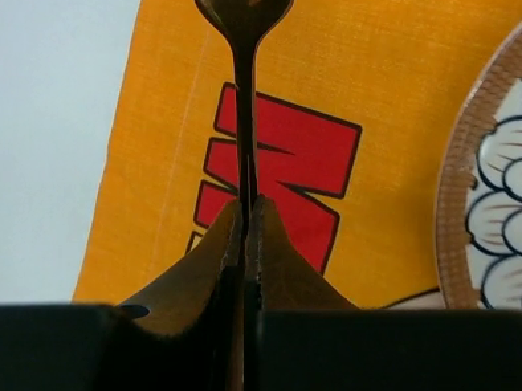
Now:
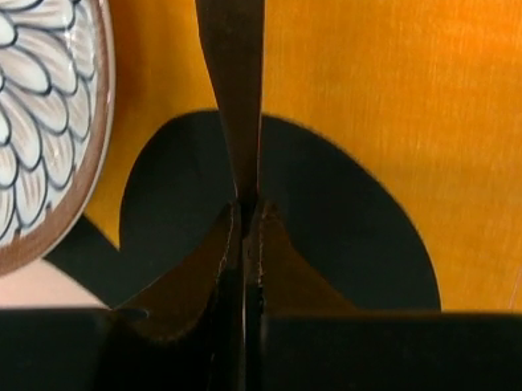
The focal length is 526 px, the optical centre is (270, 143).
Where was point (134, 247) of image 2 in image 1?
out of view
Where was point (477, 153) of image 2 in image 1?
out of view
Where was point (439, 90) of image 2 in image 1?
out of view
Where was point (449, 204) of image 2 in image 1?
out of view
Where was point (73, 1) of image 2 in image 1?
out of view
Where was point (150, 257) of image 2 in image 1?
out of view
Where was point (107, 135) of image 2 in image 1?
out of view
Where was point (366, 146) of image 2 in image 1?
out of view
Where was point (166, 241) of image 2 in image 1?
out of view
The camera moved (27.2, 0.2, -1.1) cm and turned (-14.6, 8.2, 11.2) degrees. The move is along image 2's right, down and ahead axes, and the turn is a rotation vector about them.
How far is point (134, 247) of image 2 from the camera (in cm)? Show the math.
Same point in image 1: out of view, so can't triangulate
Estimated depth ≈ 22.1 cm
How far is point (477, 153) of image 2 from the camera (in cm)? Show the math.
Same point in image 1: out of view, so can't triangulate
Estimated depth ≈ 17.0 cm
